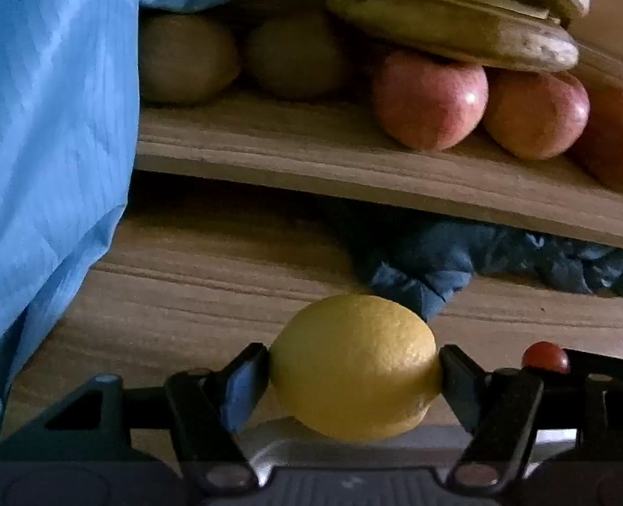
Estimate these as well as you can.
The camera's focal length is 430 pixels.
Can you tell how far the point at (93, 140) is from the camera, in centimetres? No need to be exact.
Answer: It's roughly 16 cm from the lens.
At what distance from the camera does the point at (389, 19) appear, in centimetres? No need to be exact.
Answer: 17 cm from the camera.
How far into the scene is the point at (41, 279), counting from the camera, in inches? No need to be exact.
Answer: 7 in, roughly.
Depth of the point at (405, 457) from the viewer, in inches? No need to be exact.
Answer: Depth: 7 in.
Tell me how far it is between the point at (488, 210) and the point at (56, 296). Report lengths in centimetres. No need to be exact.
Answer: Straight line: 24 cm.
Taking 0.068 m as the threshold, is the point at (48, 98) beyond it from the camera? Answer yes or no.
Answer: Yes
